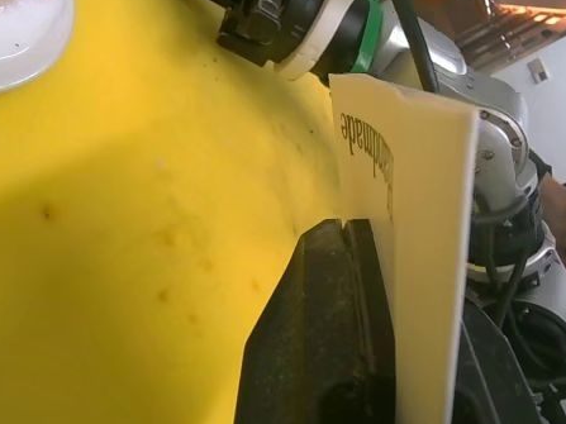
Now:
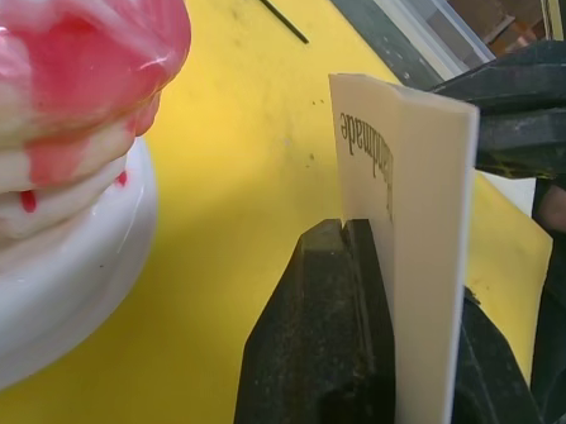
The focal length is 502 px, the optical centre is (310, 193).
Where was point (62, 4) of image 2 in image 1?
out of view
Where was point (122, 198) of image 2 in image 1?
[42, 5]
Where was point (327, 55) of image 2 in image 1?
out of view
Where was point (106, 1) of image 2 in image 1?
out of view
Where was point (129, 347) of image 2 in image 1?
[28, 130]
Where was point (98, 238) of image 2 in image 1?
[18, 21]
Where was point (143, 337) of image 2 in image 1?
[42, 128]
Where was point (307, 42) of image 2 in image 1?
out of view
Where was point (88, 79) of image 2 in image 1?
out of view
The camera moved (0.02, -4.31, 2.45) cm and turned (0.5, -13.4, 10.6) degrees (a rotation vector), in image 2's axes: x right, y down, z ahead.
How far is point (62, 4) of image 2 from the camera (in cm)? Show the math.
Match in image 1: out of view, so can't triangulate
Estimated depth ≈ 7.5 cm
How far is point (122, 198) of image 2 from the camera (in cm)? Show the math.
Match in image 1: (42, 5)
Lens distortion: small
With the camera's turn undone = (42, 5) rotated by (-0.5, 13.4, -10.6) degrees = (153, 65)
Shift in y = 65 - 198 = -133 px
Pixels from centre = 65 - 193 = -128 px
Depth = (focal length * move down - pixels from centre * move ahead) / shift = (502 * (-4.31) - (-128) * 2.45) / (-133) = (-2163.62 - (-313.6)) / (-133) = -1850.02 / (-133) = 13.9 cm
